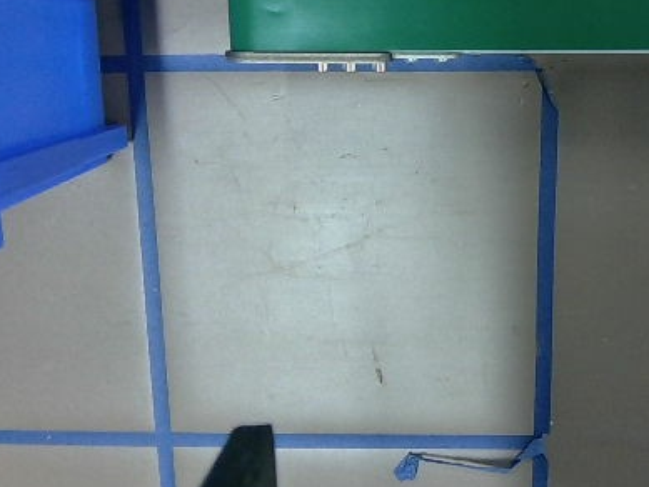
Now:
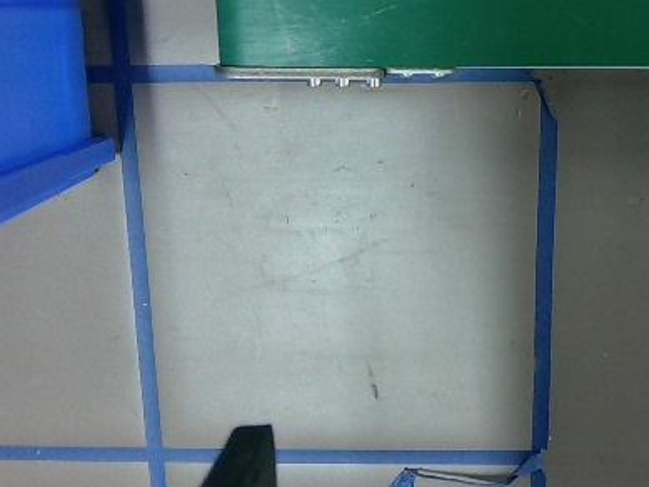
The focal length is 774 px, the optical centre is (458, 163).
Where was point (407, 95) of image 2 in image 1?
[411, 83]
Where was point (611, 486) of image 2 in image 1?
[612, 471]
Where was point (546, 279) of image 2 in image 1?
[547, 265]
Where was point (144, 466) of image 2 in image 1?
[152, 450]
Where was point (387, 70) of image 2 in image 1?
[393, 55]
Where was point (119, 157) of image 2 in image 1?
[131, 144]
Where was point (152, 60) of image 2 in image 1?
[164, 50]
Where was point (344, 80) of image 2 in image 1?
[351, 65]
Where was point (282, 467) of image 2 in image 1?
[287, 455]
